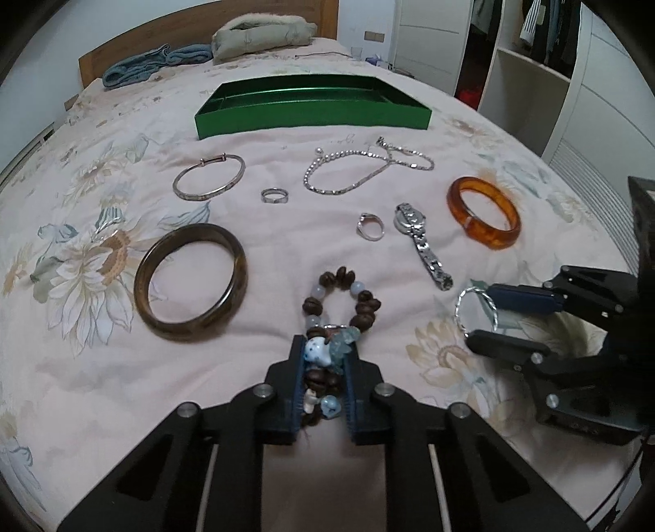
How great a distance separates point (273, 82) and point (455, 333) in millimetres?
488

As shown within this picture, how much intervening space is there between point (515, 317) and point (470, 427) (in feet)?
0.377

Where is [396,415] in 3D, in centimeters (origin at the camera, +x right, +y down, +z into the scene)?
(2.2, 4.2, 6.5)

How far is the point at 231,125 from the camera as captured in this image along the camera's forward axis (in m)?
0.237

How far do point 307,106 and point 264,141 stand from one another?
0.071 metres

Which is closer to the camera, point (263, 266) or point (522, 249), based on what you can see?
point (263, 266)

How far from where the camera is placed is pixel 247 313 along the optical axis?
12.4 centimetres

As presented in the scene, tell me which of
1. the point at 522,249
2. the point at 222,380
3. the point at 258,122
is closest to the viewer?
the point at 222,380

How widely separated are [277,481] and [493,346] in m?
0.126

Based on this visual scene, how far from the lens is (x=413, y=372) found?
11.1 cm

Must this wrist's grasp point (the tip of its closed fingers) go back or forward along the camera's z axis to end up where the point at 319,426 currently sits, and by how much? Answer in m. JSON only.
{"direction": "back", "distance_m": 0.035}

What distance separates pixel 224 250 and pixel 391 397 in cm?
12.3

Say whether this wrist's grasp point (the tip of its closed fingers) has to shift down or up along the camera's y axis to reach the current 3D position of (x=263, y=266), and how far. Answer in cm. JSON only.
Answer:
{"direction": "up", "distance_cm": 4.0}

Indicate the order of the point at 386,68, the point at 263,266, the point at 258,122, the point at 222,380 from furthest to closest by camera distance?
the point at 386,68
the point at 258,122
the point at 263,266
the point at 222,380

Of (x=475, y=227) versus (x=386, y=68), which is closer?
(x=475, y=227)

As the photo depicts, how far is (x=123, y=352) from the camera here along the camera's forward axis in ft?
0.337

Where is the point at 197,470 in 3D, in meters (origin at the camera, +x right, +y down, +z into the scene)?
(-0.037, 0.057, 0.050)

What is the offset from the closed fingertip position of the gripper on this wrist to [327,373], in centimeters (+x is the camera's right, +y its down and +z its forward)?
(0.1, 0.9, -2.5)

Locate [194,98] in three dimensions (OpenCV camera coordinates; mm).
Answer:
(-271, -369, 376)

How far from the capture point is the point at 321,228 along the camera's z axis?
161 mm

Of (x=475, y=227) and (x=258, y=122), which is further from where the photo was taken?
(x=258, y=122)

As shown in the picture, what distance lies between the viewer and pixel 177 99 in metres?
0.397

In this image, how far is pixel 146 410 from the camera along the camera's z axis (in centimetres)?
8.9

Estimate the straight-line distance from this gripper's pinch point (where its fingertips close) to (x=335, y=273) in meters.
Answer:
0.038

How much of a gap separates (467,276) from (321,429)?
0.418 ft

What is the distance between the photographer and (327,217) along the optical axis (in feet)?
0.547

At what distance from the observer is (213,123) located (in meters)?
0.229
